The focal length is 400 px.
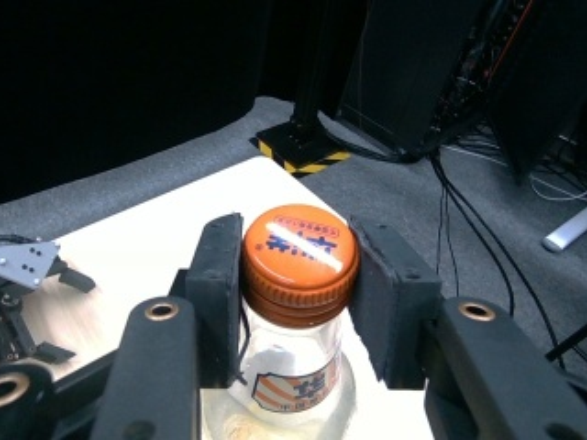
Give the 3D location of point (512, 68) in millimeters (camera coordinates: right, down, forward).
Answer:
(983, -683, 1874)

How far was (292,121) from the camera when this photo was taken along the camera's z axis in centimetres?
176.3

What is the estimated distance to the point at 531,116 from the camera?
5.504 feet

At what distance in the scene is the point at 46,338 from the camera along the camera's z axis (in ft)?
1.442

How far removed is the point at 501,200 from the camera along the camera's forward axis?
175.1 centimetres

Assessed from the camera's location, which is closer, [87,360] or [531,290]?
[87,360]

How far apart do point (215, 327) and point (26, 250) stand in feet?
1.242

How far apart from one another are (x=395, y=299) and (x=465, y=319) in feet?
0.039

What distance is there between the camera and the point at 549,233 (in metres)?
1.644

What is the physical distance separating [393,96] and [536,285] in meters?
0.911

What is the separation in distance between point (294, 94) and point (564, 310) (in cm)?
131.0

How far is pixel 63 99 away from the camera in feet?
3.423

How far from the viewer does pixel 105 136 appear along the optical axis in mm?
1212

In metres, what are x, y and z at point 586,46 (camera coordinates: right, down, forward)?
(0.974, -0.581, 1.413)

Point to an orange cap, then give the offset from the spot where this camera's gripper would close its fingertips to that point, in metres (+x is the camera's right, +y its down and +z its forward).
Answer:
(299, 252), offset (0.002, 0.001, -0.023)

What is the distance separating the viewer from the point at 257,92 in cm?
168.1

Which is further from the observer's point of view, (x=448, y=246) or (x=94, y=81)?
(x=448, y=246)

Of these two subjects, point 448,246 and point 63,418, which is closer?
point 63,418
